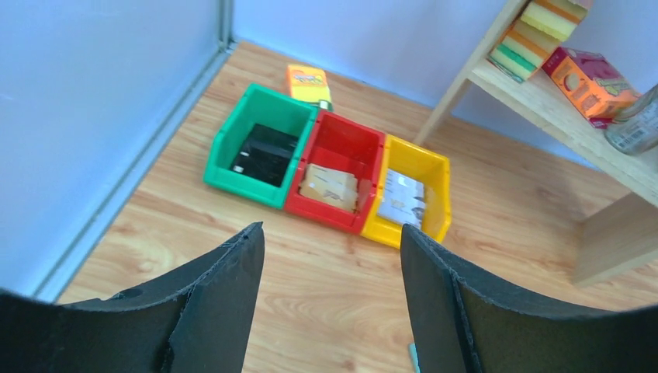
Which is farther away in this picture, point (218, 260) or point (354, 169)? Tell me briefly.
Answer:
Point (354, 169) is farther.
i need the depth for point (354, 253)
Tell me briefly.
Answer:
Its depth is about 0.513 metres.
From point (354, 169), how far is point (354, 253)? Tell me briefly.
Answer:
0.163 metres or so.
